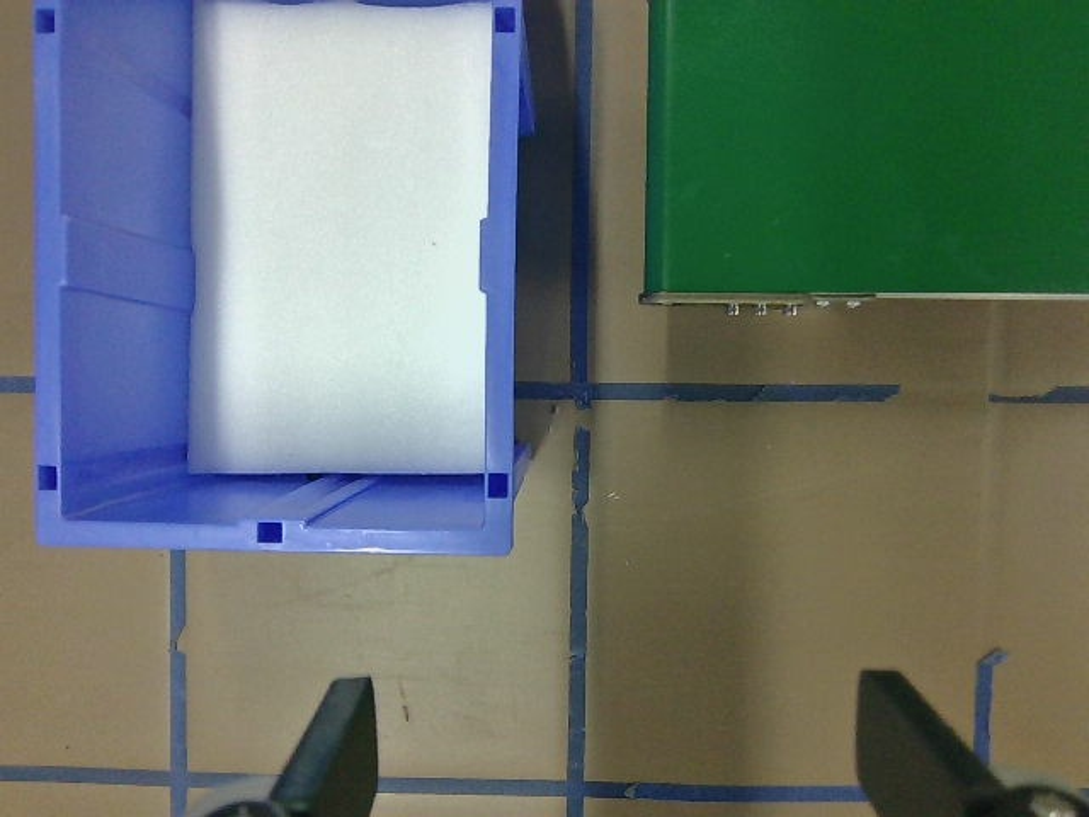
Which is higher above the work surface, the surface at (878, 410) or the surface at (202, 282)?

the surface at (202, 282)

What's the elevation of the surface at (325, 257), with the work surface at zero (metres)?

~0.033 m

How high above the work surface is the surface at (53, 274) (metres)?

~0.134 m

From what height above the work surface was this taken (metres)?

~0.457 m

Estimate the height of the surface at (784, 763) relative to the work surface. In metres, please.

~0.000 m

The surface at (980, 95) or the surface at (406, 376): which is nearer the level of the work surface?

the surface at (406, 376)

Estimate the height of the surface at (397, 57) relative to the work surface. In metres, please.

~0.031 m

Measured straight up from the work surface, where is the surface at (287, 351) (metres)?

~0.035 m

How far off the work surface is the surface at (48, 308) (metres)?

~0.135 m

